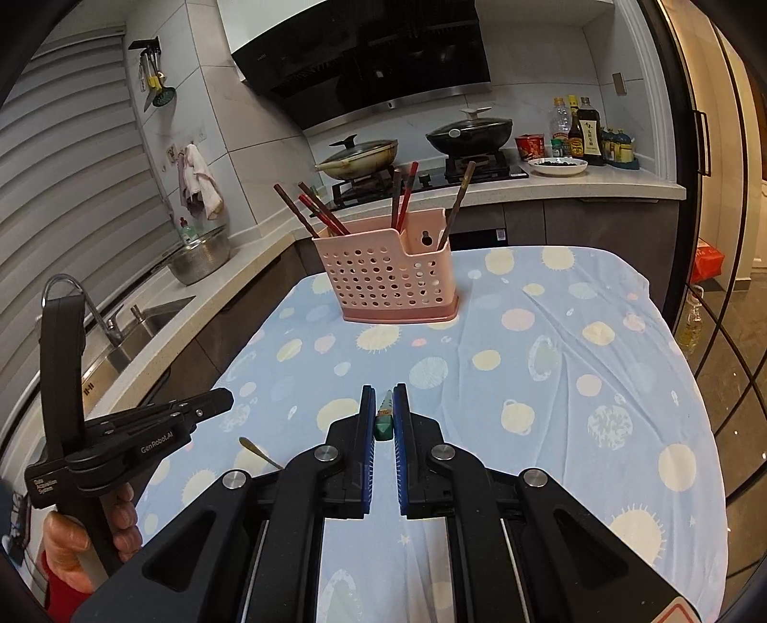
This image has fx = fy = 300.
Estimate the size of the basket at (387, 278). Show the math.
True span ≈ 15.8 cm
Edges: (377, 217), (394, 323)
Span in the image = √((394 - 377)² + (323 - 217)²) = 107 px
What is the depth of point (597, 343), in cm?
29.2
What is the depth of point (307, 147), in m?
1.257
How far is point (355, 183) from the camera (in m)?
1.083
